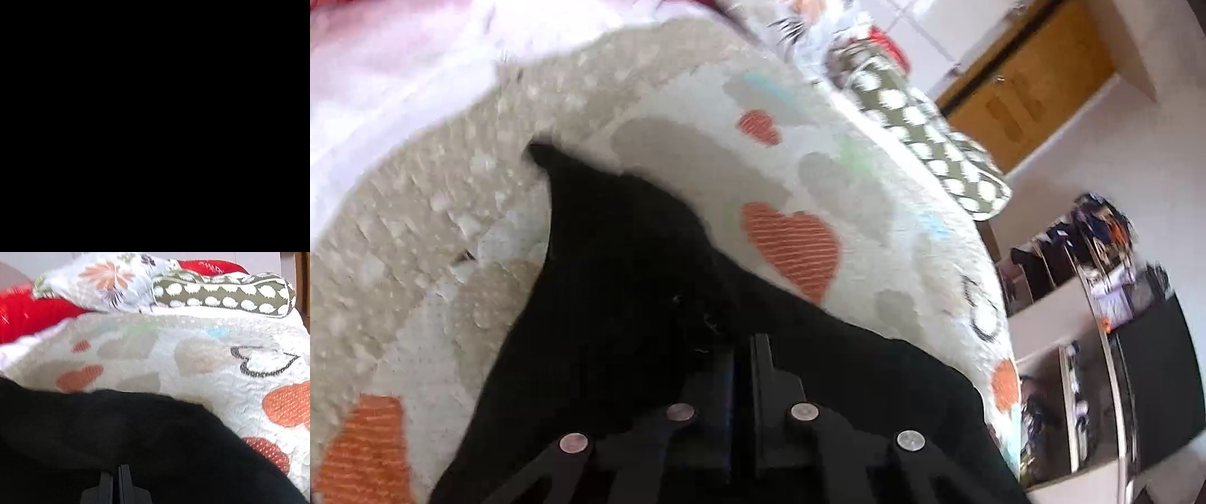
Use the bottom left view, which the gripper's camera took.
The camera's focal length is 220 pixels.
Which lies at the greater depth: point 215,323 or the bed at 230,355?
Point 215,323
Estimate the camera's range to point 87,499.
7.8 cm
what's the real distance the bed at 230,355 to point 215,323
16.8 cm
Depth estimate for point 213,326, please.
47.0 cm
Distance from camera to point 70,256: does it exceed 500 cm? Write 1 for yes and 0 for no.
0
